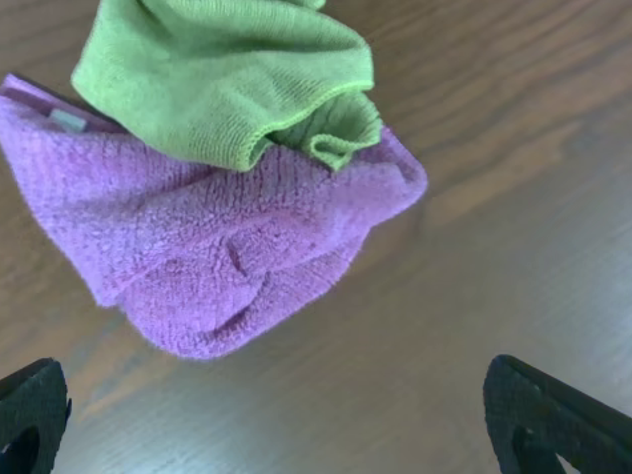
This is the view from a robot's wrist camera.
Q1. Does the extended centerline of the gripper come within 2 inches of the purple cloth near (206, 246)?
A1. yes

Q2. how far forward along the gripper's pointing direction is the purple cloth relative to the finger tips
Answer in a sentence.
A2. It's 4.1 inches.

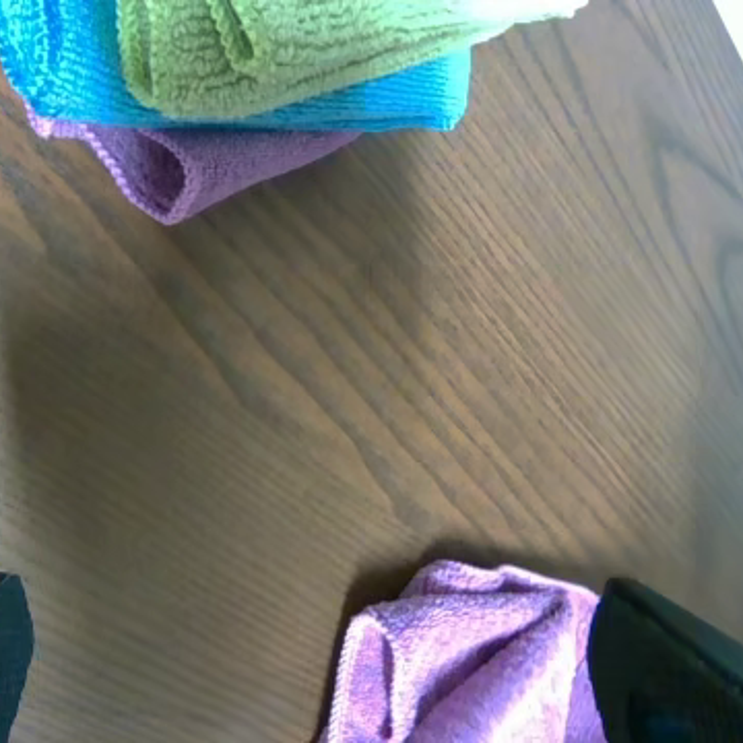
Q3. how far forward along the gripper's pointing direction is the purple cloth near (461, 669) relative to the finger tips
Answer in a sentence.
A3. It's 5.0 inches.

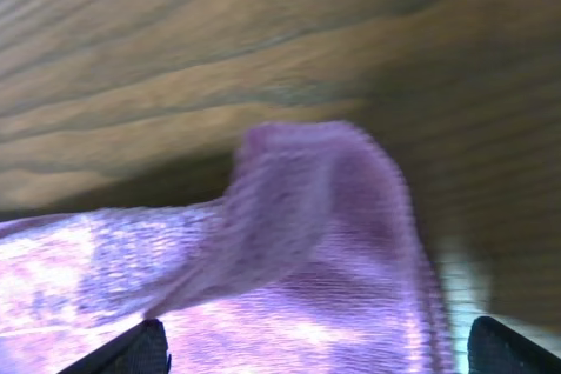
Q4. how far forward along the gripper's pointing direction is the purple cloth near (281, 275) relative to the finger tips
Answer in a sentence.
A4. It's 1.3 inches.

